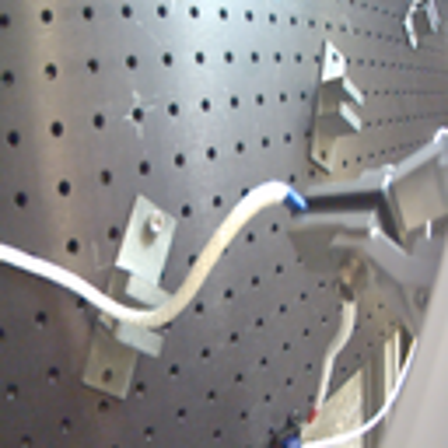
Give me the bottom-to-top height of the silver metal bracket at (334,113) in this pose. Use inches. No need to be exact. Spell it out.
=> one inch
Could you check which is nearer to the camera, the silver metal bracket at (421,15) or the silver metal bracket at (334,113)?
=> the silver metal bracket at (334,113)
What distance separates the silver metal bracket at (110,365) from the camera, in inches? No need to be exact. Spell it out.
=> eight inches
